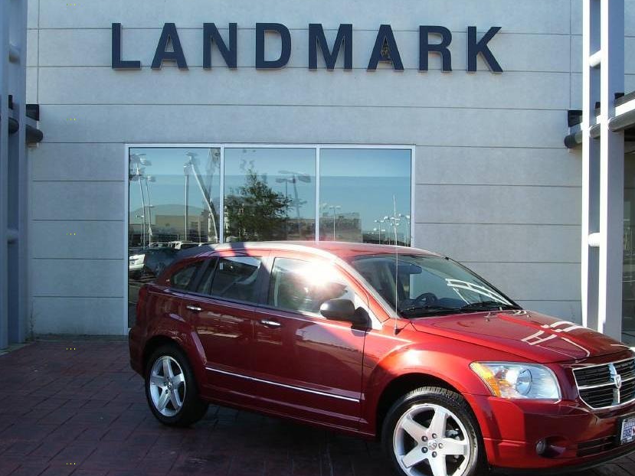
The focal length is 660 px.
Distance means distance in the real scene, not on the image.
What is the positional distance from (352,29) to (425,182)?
103 inches

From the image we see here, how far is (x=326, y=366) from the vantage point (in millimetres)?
4615

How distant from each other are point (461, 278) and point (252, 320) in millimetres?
1769

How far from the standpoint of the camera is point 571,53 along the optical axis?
10494mm

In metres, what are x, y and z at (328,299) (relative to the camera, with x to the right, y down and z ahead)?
(0.08, 0.45, 4.84)

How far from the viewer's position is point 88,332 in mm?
10361

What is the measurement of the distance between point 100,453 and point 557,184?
318 inches

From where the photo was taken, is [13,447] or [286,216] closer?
[13,447]

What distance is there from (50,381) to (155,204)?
12.1 feet

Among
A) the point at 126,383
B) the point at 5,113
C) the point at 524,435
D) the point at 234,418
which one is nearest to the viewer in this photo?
the point at 524,435

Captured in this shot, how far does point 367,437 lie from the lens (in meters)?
4.42

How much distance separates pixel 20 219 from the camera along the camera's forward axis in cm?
986

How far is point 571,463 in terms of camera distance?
12.5 ft

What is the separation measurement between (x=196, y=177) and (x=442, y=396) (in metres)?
7.10

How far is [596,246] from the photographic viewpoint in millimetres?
8662

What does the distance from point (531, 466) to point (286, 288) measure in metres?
2.19

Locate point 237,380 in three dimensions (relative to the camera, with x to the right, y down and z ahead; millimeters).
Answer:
(-633, 1124, 5151)

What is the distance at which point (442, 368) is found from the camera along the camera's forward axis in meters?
4.05

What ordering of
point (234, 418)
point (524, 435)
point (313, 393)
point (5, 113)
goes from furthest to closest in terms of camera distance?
1. point (5, 113)
2. point (234, 418)
3. point (313, 393)
4. point (524, 435)

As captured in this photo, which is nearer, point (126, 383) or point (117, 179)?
point (126, 383)

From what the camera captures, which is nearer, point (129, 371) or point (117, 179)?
point (129, 371)

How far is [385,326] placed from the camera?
4.46m

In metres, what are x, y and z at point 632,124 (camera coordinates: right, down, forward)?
(3.81, -1.37, 8.11)
